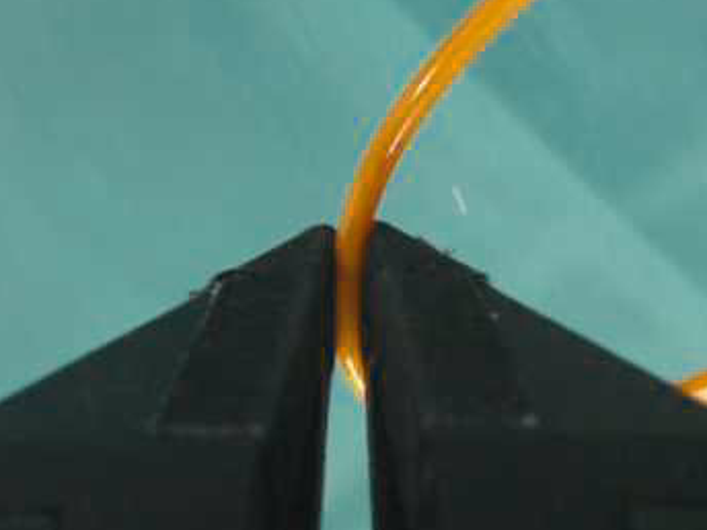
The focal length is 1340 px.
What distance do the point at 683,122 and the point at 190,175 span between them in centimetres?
11.3

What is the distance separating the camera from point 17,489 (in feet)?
0.249

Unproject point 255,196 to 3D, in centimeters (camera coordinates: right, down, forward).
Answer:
(-2.3, -1.6, 30.9)

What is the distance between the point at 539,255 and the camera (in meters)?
0.292

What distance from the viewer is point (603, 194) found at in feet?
0.926

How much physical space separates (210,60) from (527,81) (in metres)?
0.072

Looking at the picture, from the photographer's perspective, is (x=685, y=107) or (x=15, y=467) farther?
(x=685, y=107)

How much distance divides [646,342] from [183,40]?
0.123 metres

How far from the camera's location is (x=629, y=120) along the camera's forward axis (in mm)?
275

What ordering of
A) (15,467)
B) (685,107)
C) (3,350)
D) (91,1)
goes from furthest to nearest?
(3,350) → (91,1) → (685,107) → (15,467)

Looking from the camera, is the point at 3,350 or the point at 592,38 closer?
the point at 592,38

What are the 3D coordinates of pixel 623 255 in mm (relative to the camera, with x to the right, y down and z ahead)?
(58, -2, 286)

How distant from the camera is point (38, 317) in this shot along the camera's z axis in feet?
1.122

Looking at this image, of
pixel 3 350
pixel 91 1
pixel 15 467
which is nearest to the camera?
pixel 15 467

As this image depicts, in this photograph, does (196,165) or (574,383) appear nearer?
(574,383)

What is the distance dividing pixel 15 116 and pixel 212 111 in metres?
0.052

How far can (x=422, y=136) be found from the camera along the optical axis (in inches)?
11.46

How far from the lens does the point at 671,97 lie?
27.1 cm

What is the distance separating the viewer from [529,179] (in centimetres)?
28.6

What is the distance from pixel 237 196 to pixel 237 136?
14mm

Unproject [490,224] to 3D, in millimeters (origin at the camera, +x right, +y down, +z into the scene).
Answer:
(30, -9, 293)

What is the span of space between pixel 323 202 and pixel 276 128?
0.066 feet

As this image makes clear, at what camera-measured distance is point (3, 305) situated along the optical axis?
1.129 feet
